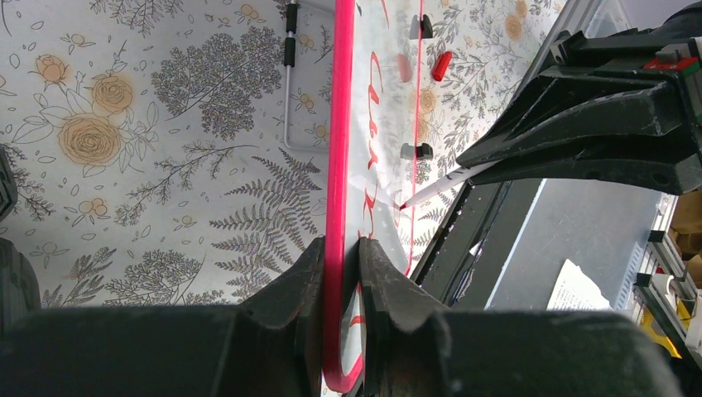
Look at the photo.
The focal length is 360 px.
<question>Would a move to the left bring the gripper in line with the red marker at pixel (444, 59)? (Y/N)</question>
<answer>N</answer>
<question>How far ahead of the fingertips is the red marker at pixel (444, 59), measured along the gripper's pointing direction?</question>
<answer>around 0.348 metres</answer>
